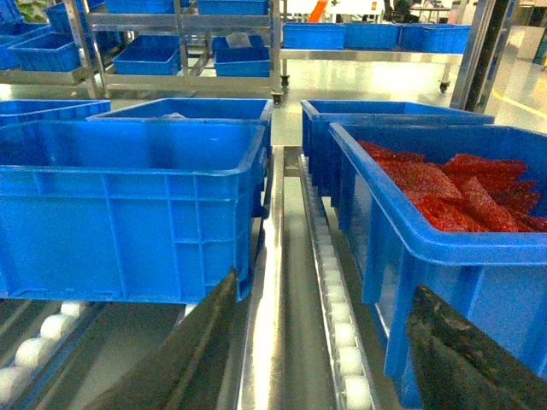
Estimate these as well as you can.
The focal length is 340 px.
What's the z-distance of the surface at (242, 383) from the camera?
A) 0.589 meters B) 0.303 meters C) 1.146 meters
B) 0.303 meters
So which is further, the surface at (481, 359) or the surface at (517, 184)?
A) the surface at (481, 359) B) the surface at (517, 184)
B) the surface at (517, 184)
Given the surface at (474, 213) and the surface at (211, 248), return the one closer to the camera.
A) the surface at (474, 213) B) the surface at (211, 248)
B) the surface at (211, 248)
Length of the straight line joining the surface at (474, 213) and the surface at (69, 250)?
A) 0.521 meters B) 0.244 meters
A) 0.521 meters
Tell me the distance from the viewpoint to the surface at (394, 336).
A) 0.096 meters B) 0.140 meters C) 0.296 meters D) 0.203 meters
C) 0.296 meters
